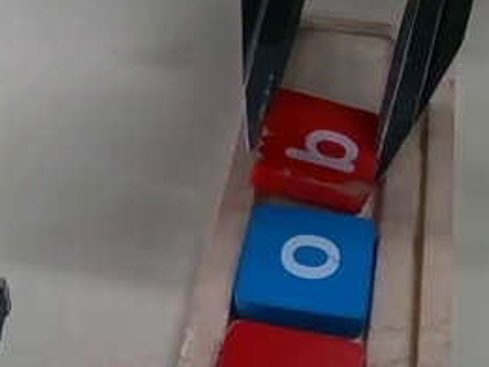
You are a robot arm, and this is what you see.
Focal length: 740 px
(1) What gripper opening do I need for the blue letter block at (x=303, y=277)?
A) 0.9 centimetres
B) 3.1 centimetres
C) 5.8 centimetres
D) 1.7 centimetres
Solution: B
